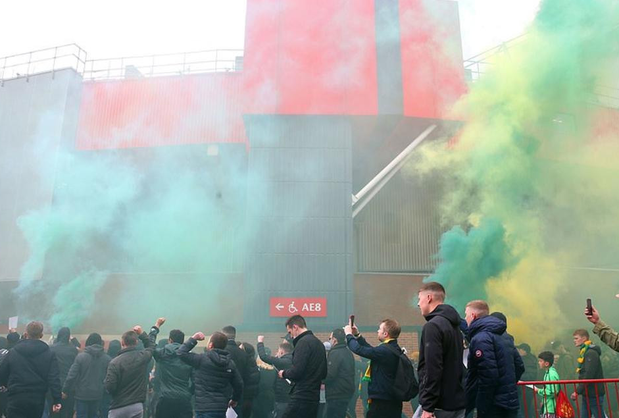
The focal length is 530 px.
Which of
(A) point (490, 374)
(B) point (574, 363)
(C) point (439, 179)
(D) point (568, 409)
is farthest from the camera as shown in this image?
(C) point (439, 179)

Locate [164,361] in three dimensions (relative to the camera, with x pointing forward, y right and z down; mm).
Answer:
(6103, -1667, 1746)

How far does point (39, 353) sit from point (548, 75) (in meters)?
13.6

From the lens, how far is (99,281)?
1767cm

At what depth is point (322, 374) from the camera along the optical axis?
18.0 ft

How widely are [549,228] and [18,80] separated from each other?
765 inches

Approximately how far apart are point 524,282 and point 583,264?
5961 millimetres

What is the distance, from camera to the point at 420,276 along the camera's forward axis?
16.0 m

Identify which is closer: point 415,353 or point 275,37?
point 415,353

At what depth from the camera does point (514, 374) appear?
4644 mm

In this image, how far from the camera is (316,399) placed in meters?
5.36

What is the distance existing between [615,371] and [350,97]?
952 cm

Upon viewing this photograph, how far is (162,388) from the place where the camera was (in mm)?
6062

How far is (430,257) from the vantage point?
16369 millimetres

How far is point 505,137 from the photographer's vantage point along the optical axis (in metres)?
14.1

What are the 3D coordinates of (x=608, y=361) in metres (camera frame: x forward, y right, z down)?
(12.84, 7.37, 3.76)

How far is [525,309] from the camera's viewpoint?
14.1m

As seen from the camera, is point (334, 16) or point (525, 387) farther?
point (334, 16)

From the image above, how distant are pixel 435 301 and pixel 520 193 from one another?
11338 millimetres

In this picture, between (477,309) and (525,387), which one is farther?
(525,387)

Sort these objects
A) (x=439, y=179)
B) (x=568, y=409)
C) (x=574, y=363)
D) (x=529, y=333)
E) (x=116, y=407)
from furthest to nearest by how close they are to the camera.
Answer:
(x=439, y=179) > (x=529, y=333) > (x=574, y=363) > (x=568, y=409) > (x=116, y=407)

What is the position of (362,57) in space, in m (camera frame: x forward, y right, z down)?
(15.14, 1.53, -4.33)

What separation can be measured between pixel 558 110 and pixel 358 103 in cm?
568
